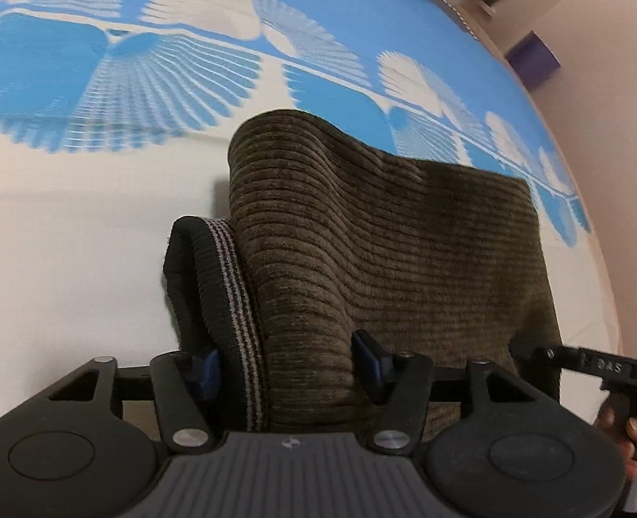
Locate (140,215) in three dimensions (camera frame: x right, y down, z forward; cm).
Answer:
(-10.4, -2.6, 18.1)

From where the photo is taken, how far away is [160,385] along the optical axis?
0.257 feet

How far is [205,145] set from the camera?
0.727 feet

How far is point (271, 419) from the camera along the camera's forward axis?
0.124 meters

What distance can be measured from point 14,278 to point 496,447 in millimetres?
211

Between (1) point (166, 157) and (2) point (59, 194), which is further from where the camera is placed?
(1) point (166, 157)

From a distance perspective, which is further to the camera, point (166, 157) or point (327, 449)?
point (166, 157)

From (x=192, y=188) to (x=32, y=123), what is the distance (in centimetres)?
12.7

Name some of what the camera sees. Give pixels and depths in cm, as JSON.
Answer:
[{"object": "purple box", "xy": [533, 58], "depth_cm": 102.7}, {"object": "blue-and-white bedspread", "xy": [51, 225], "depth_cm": 14.8}, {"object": "brown corduroy pants", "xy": [395, 244], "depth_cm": 19.4}]

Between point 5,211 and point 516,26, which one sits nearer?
point 5,211

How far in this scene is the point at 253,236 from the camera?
5.44 inches

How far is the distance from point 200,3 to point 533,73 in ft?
4.651

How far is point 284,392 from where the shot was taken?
0.404 feet

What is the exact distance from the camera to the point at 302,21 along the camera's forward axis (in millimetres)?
361

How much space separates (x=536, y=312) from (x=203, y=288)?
272 mm

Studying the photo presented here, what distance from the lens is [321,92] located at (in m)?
0.315

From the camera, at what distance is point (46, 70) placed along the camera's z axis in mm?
167

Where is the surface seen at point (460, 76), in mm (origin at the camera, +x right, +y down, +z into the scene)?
(309, -383, 610)
